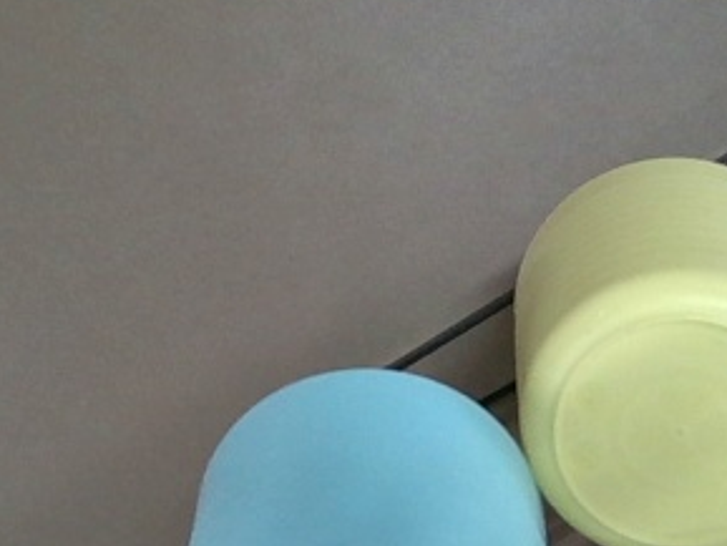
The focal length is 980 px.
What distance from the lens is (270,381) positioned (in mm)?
334

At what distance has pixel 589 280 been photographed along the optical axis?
176mm

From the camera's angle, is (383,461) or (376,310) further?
(376,310)

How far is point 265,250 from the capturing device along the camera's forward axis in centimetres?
33.2

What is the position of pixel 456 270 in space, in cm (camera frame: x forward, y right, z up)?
(32.8, 3.1, 0.0)

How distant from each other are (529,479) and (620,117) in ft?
0.59

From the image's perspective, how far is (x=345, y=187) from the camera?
0.33 m

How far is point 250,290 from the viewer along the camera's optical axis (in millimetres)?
333

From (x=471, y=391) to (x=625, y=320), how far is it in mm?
167

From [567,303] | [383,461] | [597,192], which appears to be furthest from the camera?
[597,192]

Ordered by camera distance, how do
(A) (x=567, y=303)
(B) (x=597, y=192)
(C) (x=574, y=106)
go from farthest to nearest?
(C) (x=574, y=106), (B) (x=597, y=192), (A) (x=567, y=303)

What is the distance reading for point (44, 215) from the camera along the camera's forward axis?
0.34 m

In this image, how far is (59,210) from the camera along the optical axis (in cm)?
33.5

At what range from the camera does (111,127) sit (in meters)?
0.33

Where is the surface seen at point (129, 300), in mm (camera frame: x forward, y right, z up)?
(335, -78, -10)

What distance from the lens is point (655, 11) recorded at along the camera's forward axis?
0.32 m

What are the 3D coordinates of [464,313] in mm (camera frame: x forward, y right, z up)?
(329, 34, -14)

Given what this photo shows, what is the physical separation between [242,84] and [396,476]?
0.20 metres

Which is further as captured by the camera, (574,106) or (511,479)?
(574,106)

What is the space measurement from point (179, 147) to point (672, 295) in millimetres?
205

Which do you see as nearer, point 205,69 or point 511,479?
point 511,479

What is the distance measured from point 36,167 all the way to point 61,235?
0.075 ft

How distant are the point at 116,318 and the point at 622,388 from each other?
0.693 ft
